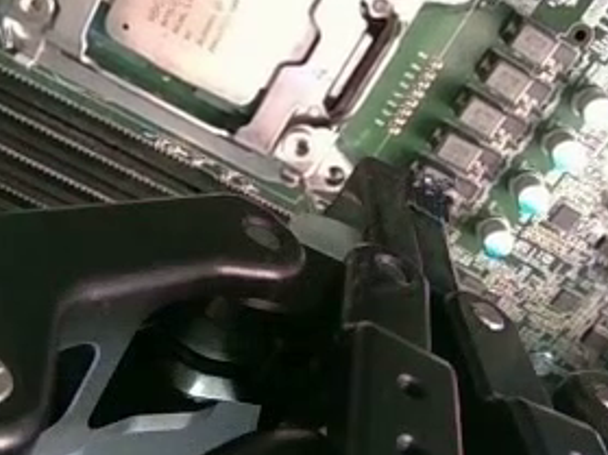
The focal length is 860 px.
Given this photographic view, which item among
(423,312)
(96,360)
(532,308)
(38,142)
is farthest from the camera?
(532,308)

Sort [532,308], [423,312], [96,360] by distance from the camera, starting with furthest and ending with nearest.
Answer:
1. [532,308]
2. [423,312]
3. [96,360]

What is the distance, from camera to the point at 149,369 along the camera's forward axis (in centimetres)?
10.8

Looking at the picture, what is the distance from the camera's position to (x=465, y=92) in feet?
0.690

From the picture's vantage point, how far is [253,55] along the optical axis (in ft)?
0.659

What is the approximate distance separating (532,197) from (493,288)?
34 millimetres

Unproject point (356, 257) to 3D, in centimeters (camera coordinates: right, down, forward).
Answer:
(0.8, 0.4, 12.3)

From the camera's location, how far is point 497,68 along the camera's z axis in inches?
7.89

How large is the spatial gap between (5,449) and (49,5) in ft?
0.491

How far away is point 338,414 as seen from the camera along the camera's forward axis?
0.088m

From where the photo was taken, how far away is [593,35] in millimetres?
204

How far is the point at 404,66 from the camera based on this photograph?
0.208 meters

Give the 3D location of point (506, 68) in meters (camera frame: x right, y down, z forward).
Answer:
(0.047, -0.037, 0.200)

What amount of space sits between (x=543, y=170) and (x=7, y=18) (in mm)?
135

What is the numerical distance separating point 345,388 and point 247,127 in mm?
127

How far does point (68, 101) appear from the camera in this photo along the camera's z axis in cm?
21.4

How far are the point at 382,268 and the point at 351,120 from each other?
0.098 meters

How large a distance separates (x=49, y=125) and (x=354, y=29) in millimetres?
79

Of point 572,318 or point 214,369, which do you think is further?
point 572,318

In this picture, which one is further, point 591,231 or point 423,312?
point 591,231

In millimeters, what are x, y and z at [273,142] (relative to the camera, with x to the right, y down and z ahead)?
(-7, -21, 211)

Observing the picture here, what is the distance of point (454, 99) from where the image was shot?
21.2 centimetres
